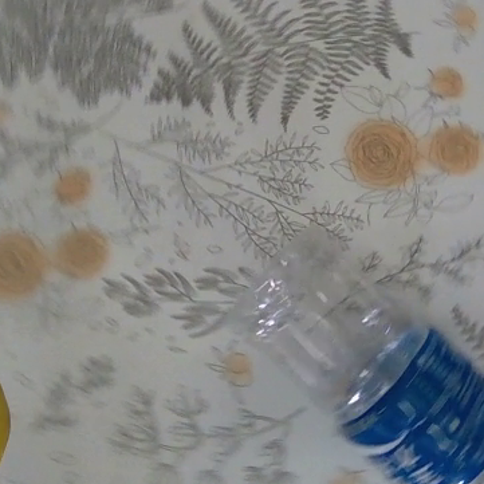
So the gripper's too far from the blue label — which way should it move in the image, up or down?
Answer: down
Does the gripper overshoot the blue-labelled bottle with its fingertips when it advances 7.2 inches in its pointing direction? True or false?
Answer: true
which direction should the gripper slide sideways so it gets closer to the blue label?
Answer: right
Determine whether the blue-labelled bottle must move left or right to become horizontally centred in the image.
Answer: left
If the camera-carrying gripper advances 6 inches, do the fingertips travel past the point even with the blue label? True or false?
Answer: true
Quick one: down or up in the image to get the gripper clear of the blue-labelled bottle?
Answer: up
